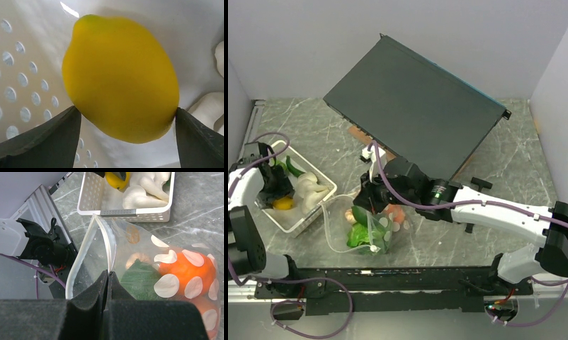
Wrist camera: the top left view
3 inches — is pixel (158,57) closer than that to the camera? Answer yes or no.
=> no
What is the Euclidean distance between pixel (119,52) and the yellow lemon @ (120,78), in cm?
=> 1.5
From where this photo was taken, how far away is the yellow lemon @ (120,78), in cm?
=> 12.7
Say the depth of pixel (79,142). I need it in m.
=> 0.178
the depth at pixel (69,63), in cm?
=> 13.8
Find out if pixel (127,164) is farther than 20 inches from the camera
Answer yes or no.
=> no
